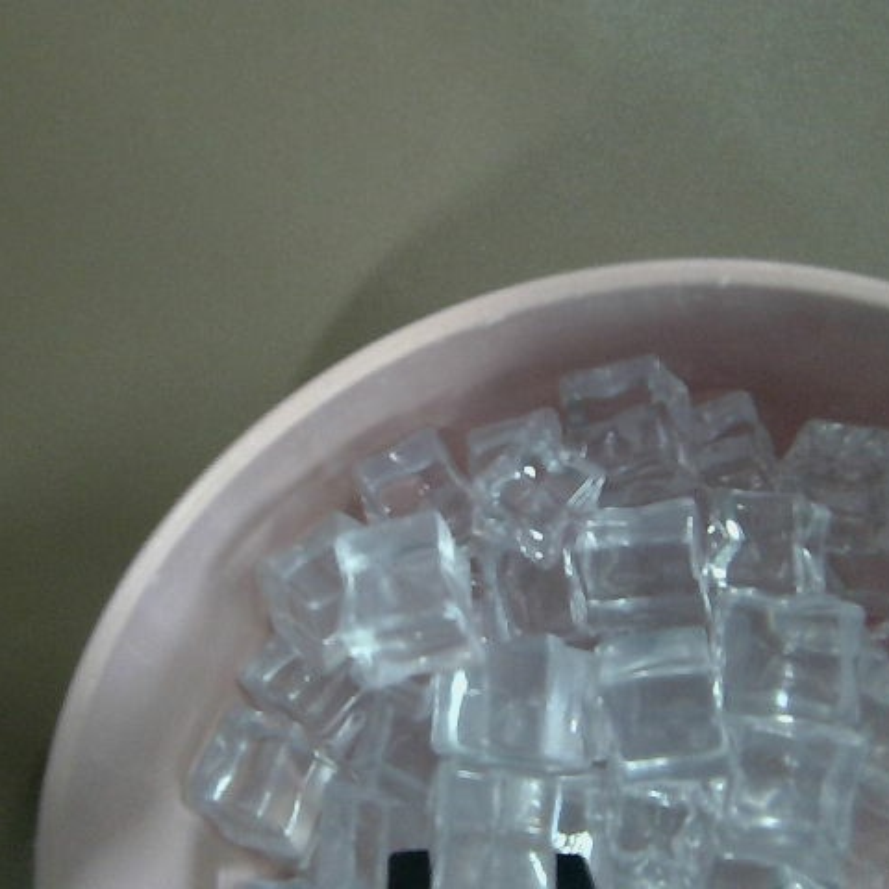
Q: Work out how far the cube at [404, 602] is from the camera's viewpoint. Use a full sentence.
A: Relative to the camera, the cube at [404, 602] sits at a depth of 15 cm.
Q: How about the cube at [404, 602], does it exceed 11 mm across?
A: Yes.
